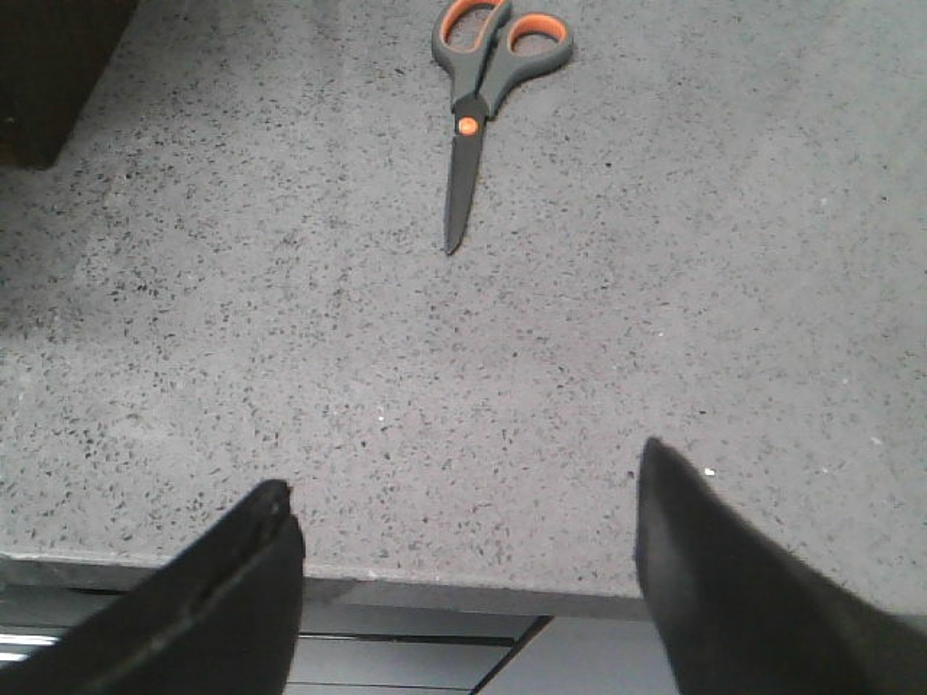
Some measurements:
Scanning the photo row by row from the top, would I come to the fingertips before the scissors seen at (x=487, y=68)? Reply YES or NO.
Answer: NO
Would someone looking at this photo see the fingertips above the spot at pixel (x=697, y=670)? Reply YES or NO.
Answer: YES
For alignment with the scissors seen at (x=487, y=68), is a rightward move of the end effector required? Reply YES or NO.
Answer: YES
